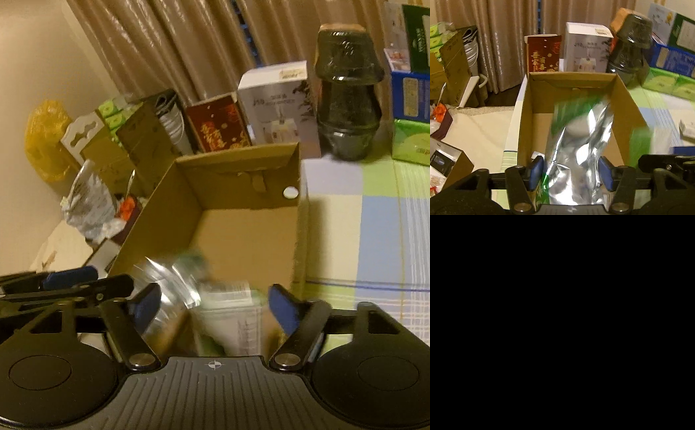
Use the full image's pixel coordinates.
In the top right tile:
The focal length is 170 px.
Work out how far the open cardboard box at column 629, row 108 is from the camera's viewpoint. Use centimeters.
~34 centimeters
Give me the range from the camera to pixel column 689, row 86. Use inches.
~20 inches
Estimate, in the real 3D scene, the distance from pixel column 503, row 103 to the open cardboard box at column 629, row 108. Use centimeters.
~148 centimeters
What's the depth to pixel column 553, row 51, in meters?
~0.50 meters
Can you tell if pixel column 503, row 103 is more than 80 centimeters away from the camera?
yes
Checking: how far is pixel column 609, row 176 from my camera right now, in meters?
~0.09 meters
